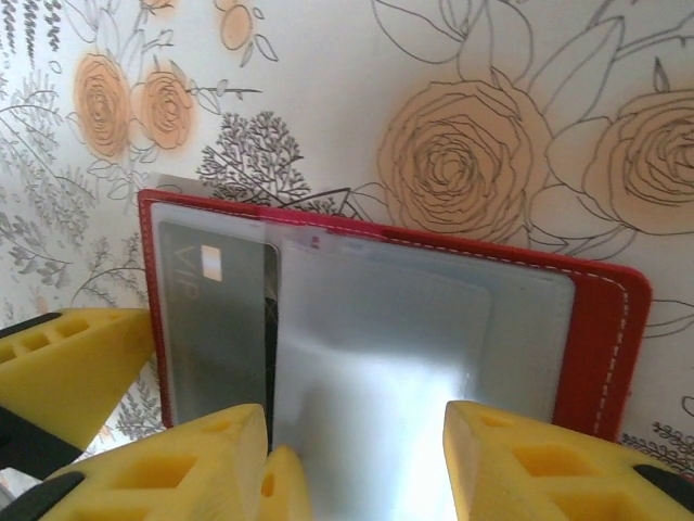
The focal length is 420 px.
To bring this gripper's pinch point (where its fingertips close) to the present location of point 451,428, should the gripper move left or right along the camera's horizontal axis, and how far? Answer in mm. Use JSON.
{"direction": "right", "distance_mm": 20}

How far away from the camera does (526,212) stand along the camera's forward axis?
0.091 m

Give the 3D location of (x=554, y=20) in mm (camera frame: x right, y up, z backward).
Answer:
(39, 46, -81)

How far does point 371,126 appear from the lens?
107 millimetres

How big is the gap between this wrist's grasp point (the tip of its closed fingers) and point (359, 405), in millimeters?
21

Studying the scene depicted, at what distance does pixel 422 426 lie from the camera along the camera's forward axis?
0.108m

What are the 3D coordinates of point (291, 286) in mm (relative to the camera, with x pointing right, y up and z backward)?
(-16, -7, -117)

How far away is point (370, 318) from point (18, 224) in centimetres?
23.4

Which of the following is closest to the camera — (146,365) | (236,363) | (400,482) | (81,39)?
(400,482)

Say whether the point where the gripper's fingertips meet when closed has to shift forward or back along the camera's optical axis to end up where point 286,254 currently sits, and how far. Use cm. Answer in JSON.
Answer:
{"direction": "forward", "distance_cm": 2.5}

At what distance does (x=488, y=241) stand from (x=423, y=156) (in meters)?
0.025

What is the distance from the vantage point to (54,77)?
7.16 inches

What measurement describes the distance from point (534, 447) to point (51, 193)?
0.764 ft

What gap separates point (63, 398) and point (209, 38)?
0.135 meters

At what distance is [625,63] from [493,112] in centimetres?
2.4

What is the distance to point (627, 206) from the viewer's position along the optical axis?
0.081 metres

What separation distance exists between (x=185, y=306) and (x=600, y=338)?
127 mm

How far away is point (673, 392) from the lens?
3.29 inches

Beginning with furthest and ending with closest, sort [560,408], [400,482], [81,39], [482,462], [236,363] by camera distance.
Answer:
1. [81,39]
2. [236,363]
3. [400,482]
4. [560,408]
5. [482,462]

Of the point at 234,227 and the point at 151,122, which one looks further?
the point at 151,122

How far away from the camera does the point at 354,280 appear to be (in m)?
0.107

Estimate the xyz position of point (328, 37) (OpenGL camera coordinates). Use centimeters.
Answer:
(-0.6, 5.7, -10.7)

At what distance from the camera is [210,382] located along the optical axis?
0.152m

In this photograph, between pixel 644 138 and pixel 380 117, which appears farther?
pixel 380 117

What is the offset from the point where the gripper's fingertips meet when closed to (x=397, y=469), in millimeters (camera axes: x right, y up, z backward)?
(12, -21, -21)

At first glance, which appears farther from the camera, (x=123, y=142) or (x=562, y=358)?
(x=123, y=142)

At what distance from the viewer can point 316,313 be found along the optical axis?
114 millimetres
